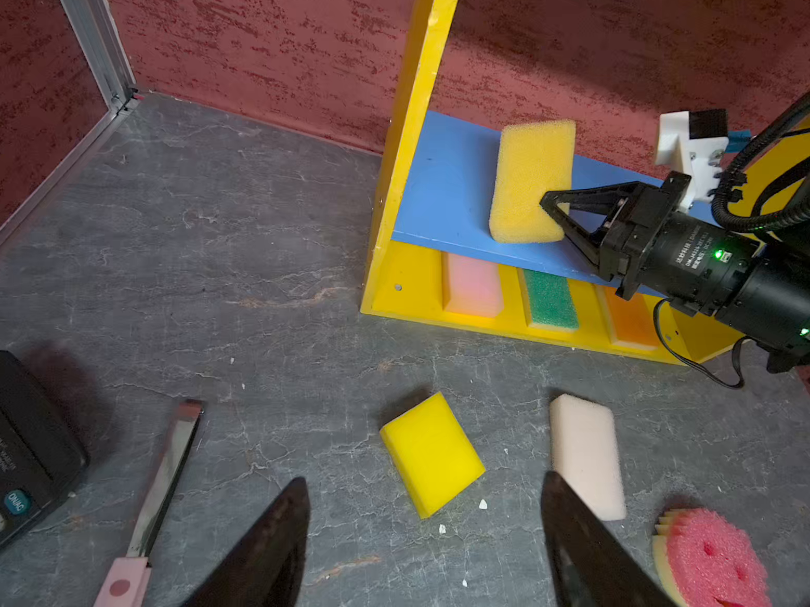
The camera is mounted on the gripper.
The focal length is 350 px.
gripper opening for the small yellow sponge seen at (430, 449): 3 inches
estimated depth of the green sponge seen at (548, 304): 19 inches
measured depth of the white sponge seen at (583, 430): 16 inches
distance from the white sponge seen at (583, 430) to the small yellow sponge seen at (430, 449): 7 inches
